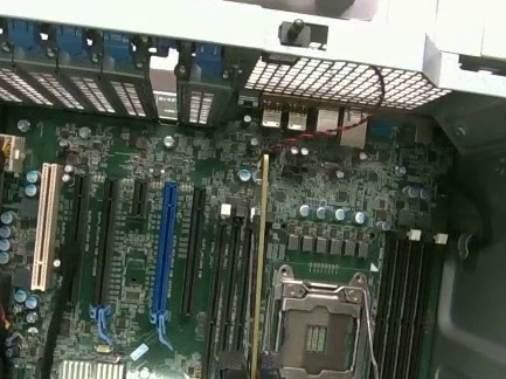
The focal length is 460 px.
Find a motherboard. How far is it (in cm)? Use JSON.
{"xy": [151, 208], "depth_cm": 32.6}
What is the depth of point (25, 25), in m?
0.193
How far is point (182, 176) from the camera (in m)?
0.327
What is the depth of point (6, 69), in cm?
22.4
